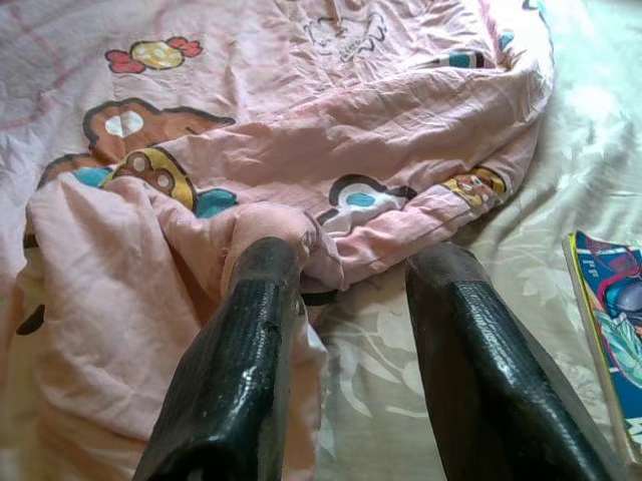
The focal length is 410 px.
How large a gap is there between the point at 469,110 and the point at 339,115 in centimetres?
14.2

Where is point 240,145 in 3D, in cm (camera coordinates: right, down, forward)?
(-7.7, -8.8, 37.4)

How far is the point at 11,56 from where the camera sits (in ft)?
1.514

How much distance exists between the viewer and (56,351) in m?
0.222

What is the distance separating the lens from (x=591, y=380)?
32.6 cm

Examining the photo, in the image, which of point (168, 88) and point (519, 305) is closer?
point (519, 305)

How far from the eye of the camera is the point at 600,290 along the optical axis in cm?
37.5

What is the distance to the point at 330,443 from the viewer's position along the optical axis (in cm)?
28.9

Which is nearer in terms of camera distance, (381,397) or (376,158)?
(381,397)

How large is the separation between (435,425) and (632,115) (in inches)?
26.80

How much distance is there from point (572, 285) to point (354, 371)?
0.230 metres

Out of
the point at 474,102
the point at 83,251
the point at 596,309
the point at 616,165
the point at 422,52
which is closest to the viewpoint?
the point at 83,251

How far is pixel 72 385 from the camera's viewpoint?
21.9 centimetres

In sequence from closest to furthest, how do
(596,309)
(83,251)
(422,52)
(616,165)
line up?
(83,251)
(596,309)
(616,165)
(422,52)

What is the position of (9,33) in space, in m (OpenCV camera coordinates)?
(-0.369, -0.244, 0.470)

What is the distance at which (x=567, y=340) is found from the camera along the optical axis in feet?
1.143

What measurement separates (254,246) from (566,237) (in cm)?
41.7

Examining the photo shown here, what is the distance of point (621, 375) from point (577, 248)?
129 millimetres

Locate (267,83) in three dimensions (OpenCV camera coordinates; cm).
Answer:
(-7.3, -20.5, 52.3)

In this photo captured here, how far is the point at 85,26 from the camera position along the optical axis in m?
0.527

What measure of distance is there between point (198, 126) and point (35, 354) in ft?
0.940

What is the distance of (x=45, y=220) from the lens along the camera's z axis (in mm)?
247

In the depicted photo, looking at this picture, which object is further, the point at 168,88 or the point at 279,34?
the point at 279,34
